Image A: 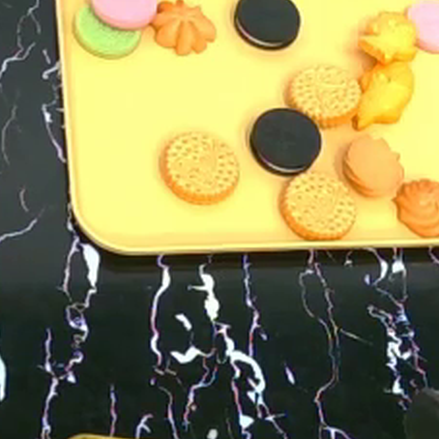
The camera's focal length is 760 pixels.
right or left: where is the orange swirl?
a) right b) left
a
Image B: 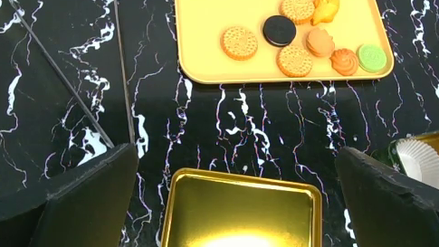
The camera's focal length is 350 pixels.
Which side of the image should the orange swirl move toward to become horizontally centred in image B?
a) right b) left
b
